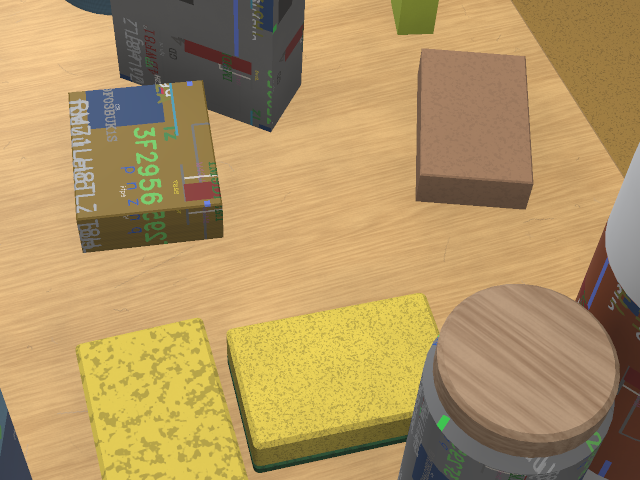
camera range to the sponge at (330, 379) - 20.3 in.
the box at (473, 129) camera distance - 24.1 in.
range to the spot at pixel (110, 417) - 19.5 in.
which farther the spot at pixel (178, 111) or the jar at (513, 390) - The spot at pixel (178, 111).
